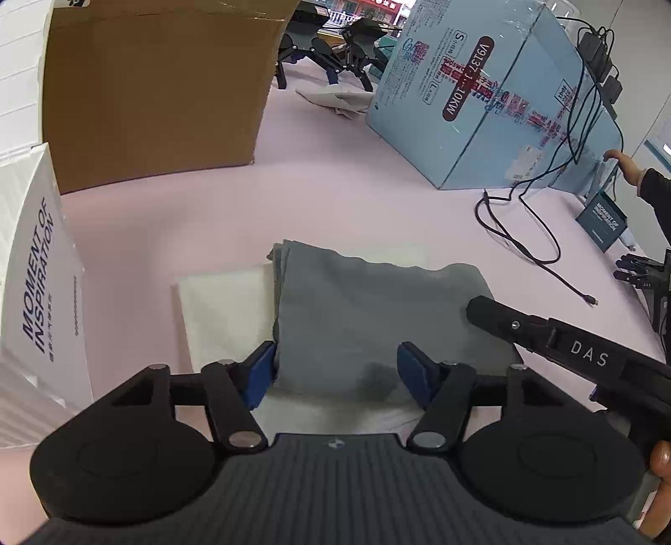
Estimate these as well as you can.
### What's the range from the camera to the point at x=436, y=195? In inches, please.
The point at x=436, y=195 sits about 14.2 in away.

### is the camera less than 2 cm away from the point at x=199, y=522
No

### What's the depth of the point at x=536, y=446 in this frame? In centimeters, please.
It's 4.9 cm away.

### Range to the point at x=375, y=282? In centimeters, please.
Somewhere near 19.4 cm.

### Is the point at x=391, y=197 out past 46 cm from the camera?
No

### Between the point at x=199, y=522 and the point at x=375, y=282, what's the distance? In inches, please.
It's about 6.7 in.

